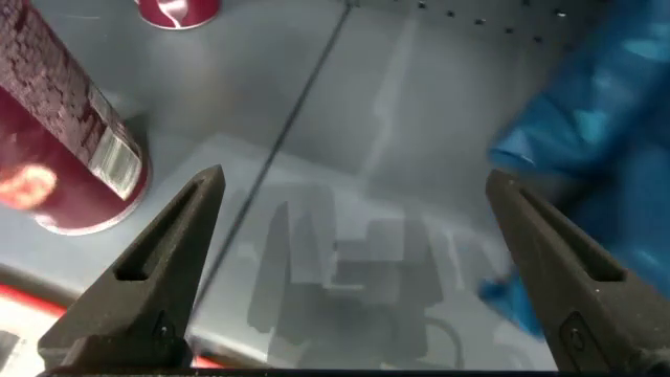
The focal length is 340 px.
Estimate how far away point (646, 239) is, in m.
0.141
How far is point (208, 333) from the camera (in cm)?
18.0
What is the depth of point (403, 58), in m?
0.290
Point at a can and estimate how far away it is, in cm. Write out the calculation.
Location: (173, 15)
Opposite edges: (141, 14), (215, 14)
Size in the image = 215 - 141 = 74 px
True size ≈ 5.8 cm
Depth = focal length × true size / size in the image = 340 × 5.8 / 74 = 26.6 cm
